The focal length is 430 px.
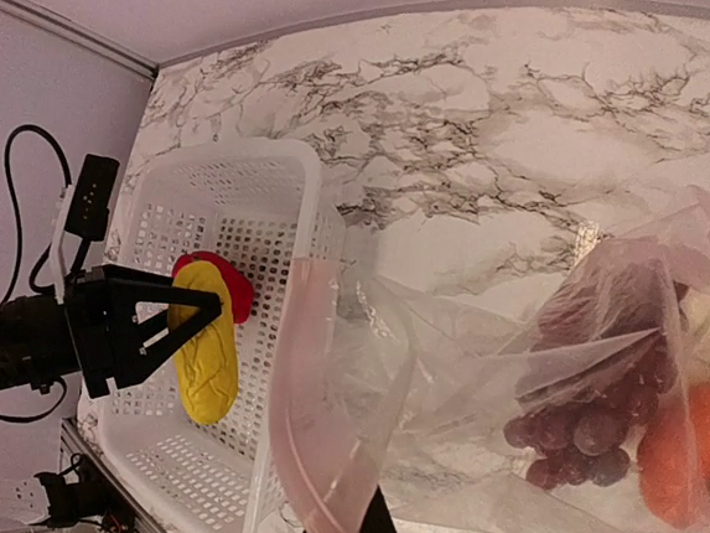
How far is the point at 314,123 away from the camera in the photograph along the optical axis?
44.8cm

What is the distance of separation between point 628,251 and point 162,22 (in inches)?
27.26

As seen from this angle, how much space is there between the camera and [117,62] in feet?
2.19

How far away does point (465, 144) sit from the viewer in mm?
353

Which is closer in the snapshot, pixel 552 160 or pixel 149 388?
pixel 552 160

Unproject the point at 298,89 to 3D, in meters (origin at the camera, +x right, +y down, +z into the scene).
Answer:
(-0.065, -0.207, 0.470)

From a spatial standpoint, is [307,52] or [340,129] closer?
[340,129]

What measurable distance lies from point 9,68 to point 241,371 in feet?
2.15

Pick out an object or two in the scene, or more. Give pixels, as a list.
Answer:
- zipper (302, 400)

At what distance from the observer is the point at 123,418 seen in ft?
1.40

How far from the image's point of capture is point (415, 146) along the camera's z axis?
14.90 inches

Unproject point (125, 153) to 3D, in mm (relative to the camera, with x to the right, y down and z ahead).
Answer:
(-447, -224, 735)

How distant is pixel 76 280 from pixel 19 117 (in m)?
0.58

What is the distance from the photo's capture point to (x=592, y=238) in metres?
0.29

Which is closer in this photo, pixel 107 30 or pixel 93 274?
pixel 93 274

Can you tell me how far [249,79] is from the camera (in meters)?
0.52

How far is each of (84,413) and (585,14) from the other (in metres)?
0.93

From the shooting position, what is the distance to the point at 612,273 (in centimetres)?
27.3
